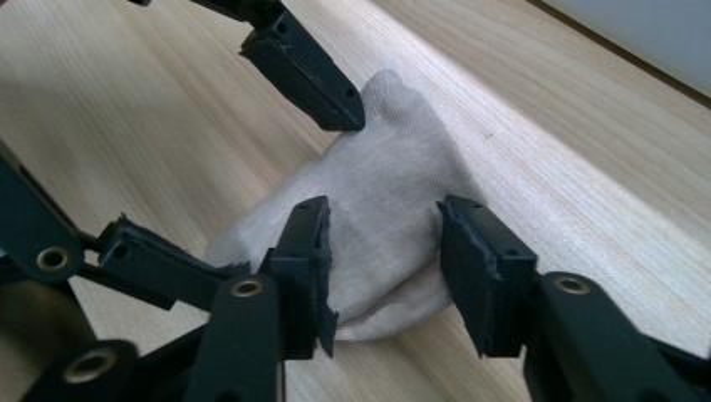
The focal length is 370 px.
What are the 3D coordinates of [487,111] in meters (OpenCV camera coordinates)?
(0.052, -0.035, 0.143)

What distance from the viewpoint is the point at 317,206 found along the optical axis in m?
0.08

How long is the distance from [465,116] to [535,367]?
101 millimetres

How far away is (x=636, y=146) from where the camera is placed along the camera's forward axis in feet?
0.42

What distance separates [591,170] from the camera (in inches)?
5.08

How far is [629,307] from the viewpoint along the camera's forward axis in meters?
0.11

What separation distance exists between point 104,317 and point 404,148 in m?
0.13

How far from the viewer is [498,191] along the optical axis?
0.13 meters

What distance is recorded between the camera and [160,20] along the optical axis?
0.19 metres

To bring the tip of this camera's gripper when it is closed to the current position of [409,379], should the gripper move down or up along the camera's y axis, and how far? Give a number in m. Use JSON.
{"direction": "down", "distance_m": 0.050}

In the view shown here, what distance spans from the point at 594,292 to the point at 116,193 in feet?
0.56

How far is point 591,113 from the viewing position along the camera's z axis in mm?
136

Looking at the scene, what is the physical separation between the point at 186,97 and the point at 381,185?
0.12m

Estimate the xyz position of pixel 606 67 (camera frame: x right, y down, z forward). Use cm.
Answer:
(9.8, -5.2, 14.2)

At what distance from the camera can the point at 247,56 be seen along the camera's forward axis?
109 mm

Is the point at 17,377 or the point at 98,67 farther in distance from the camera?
the point at 98,67

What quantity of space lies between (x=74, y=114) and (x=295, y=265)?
0.17 meters

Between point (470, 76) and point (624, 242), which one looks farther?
point (470, 76)

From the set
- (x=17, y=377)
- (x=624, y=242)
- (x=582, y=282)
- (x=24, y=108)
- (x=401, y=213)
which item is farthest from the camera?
(x=24, y=108)

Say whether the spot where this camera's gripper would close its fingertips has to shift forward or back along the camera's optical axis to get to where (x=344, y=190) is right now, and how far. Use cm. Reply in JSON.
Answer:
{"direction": "back", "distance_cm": 1.8}

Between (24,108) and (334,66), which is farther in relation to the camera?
(24,108)

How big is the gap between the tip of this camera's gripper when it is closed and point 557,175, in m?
0.07

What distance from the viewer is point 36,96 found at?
0.18 m

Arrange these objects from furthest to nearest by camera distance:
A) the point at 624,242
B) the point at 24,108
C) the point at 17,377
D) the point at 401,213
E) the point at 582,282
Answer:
the point at 24,108, the point at 17,377, the point at 624,242, the point at 401,213, the point at 582,282

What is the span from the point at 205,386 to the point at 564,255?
116mm

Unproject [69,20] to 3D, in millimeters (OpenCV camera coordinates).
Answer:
(-154, -97, 196)

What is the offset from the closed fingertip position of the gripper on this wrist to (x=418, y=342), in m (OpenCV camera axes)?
(0.012, 0.039, 0.005)
